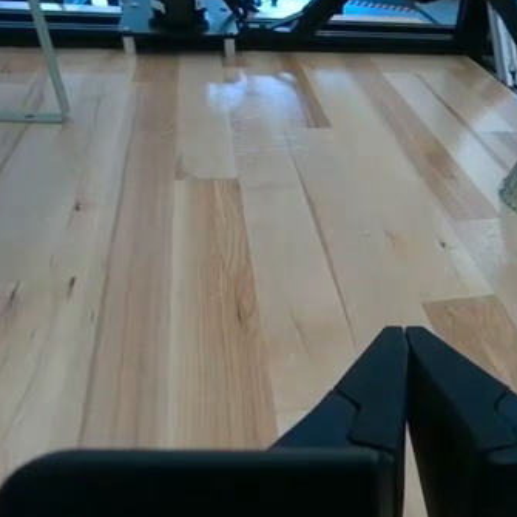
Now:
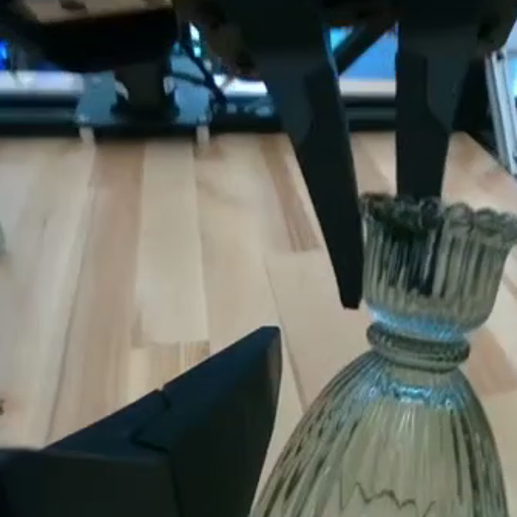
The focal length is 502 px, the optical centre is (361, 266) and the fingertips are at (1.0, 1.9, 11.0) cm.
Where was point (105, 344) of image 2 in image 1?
[154, 176]
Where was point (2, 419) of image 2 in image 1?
[79, 213]
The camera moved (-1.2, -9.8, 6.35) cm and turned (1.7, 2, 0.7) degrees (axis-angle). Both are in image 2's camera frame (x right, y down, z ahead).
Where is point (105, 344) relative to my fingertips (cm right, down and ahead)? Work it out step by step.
Match in image 1: (154, 176)
Lens distortion: small
Without the rotation = (154, 176) rotated by (-1.7, -2, -0.7) degrees = (133, 193)
Parallax in y = 193 - 344 = -151 px
Pixels from centre = 193 - 266 = -73 px
Depth = (focal length * move down - pixels from centre * move ahead) / parallax = (502 * (-9.8) - (-73) * 6.35) / (-151) = (-4919.6 - (-463.55)) / (-151) = -4456.05 / (-151) = 29.5 cm
Right of the camera: about -15.2 cm
Down from the camera: about 4.6 cm
From the fingertips = (right, down, depth) - fingertips = (-15.2, 4.6, 29.5) - (1.0, 1.9, 11.0) = (-16.2, 2.7, 18.5) cm
If I closed now, would that point be between the fingertips? no
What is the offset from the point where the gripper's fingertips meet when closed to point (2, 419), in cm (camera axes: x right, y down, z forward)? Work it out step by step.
Match in image 1: (79, 213)
Lens distortion: small
Without the rotation = (79, 213) rotated by (-1.7, -2, -0.7) degrees = (56, 231)
Parallax in y = 231 - 419 = -188 px
Pixels from centre = 231 - 266 = -35 px
Depth = (focal length * move down - pixels from centre * move ahead) / parallax = (502 * (-9.8) - (-35) * 6.35) / (-188) = (-4919.6 - (-222.25)) / (-188) = -4697.35 / (-188) = 25.0 cm
Right of the camera: about -18.2 cm
Down from the camera: about 7.7 cm
From the fingertips = (right, down, depth) - fingertips = (-18.2, 7.7, 25.0) - (1.0, 1.9, 11.0) = (-19.2, 5.8, 14.0) cm
If I closed now, would that point be between the fingertips? no
